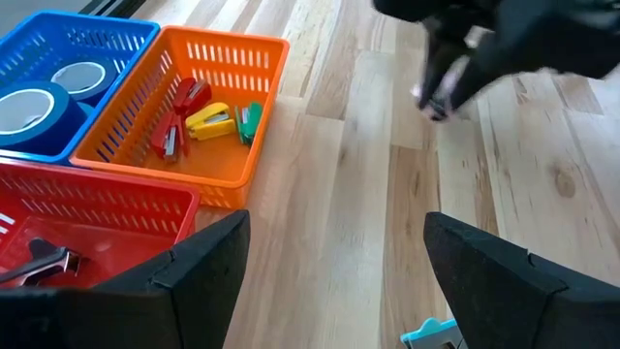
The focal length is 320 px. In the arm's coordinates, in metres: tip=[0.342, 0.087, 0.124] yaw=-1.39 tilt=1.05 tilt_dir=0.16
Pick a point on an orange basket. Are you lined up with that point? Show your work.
Orange basket: at (260, 68)
Going straight down, the gripper lands at: (322, 325)
Error right in the picture: about -0.057 m
Error up in the picture: about 0.204 m
Picture right, in the arm's axes = (cos(yaw), sin(yaw)) = (cos(-1.39), sin(-1.39)) = (0.180, -0.984)
Picture up, in the arm's axes = (-sin(yaw), cos(yaw)) = (0.984, 0.180)
Move = error right * picture right + error up * picture up = -0.057 * (0.180, -0.984) + 0.204 * (0.984, 0.180) = (0.190, 0.093) m
New position = tip + move = (0.342, 0.087) + (0.190, 0.093) = (0.532, 0.180) m
Length of the move = sqrt(0.190^2 + 0.093^2) = 0.212 m
Lined up (within 0.02 m)? 0.212 >= 0.02, so no
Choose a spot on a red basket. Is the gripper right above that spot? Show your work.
Red basket: at (126, 208)
Going straight down, the gripper lands at: (322, 325)
Error right in the picture: about -0.130 m
Error up in the picture: about 0.058 m
Picture right, in the arm's axes = (cos(yaw), sin(yaw)) = (cos(-1.39), sin(-1.39)) = (0.180, -0.984)
Picture up, in the arm's axes = (-sin(yaw), cos(yaw)) = (0.984, 0.180)
Move = error right * picture right + error up * picture up = -0.130 * (0.180, -0.984) + 0.058 * (0.984, 0.180) = (0.034, 0.138) m
New position = tip + move = (0.342, 0.087) + (0.034, 0.138) = (0.376, 0.225) m
Length of the move = sqrt(0.034^2 + 0.138^2) = 0.142 m
Lined up (within 0.02 m)? 0.142 >= 0.02, so no
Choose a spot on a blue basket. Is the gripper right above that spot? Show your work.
Blue basket: at (131, 39)
Going straight down, the gripper lands at: (322, 325)
Error right in the picture: about -0.173 m
Error up in the picture: about 0.218 m
Picture right, in the arm's axes = (cos(yaw), sin(yaw)) = (cos(-1.39), sin(-1.39)) = (0.180, -0.984)
Picture up, in the arm's axes = (-sin(yaw), cos(yaw)) = (0.984, 0.180)
Move = error right * picture right + error up * picture up = -0.173 * (0.180, -0.984) + 0.218 * (0.984, 0.180) = (0.183, 0.209) m
New position = tip + move = (0.342, 0.087) + (0.183, 0.209) = (0.525, 0.296) m
Length of the move = sqrt(0.183^2 + 0.209^2) = 0.278 m
Lined up (within 0.02 m)? 0.278 >= 0.02, so no
